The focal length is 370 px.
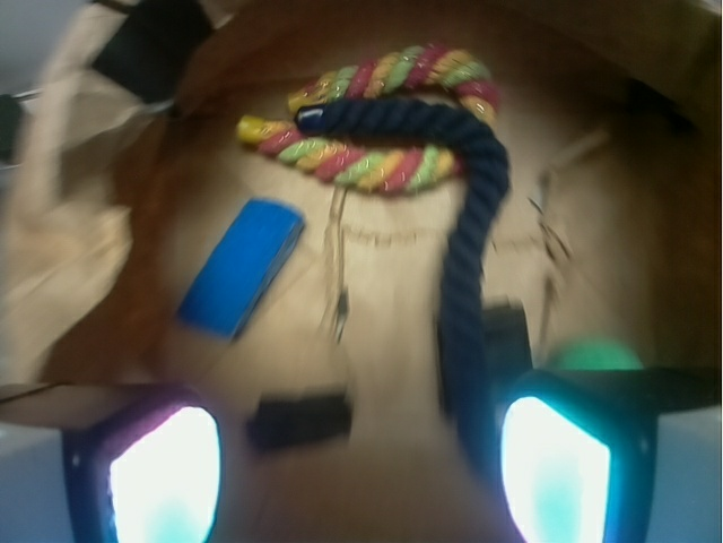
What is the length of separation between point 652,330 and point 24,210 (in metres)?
0.257

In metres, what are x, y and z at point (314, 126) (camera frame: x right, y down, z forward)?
(-0.014, -0.072, 0.178)

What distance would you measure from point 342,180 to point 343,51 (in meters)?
0.062

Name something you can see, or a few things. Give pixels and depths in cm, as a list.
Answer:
- shiny blue cap (311, 113): 17.6 cm

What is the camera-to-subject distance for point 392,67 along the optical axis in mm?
172

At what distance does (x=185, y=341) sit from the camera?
0.189m

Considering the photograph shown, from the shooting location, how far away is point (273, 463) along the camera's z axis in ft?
0.613

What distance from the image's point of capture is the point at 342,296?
0.188 m

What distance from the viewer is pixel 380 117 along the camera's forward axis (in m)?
0.169

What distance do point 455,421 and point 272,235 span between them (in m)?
0.124

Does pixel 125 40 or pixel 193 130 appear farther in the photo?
pixel 193 130

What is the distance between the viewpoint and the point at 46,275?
9.5 centimetres

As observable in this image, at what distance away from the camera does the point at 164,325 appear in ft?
0.619

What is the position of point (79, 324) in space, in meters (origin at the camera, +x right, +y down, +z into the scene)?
(-0.071, 0.013, 0.097)

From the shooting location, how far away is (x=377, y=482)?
0.183m

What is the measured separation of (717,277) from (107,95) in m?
0.251

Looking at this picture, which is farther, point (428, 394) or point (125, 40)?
point (428, 394)
